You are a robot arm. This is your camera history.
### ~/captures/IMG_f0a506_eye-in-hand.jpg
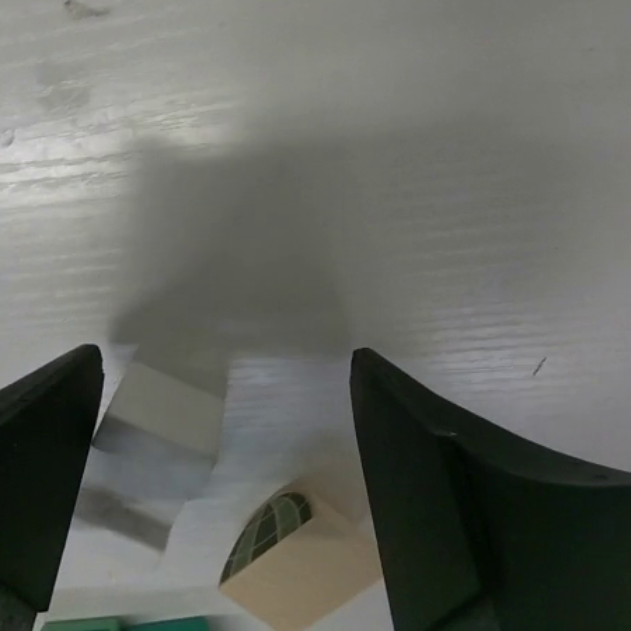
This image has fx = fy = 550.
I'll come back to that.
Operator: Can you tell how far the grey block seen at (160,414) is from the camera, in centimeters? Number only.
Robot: 15.0
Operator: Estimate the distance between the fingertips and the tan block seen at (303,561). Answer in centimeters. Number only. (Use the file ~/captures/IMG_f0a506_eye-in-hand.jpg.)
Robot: 6.2
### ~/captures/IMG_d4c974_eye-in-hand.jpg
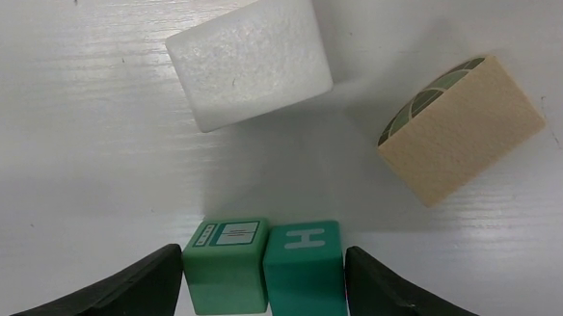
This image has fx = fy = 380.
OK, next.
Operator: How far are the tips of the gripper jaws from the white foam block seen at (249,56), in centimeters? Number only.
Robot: 7.4
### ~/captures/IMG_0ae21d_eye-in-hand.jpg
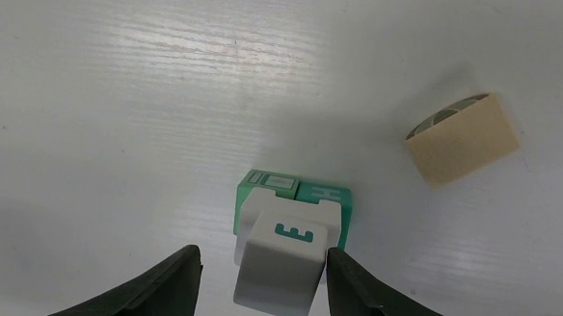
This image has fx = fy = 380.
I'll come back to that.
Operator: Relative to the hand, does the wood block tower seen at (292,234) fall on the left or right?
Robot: right
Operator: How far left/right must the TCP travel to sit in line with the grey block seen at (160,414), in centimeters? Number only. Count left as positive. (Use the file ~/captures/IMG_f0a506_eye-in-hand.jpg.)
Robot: 1.7
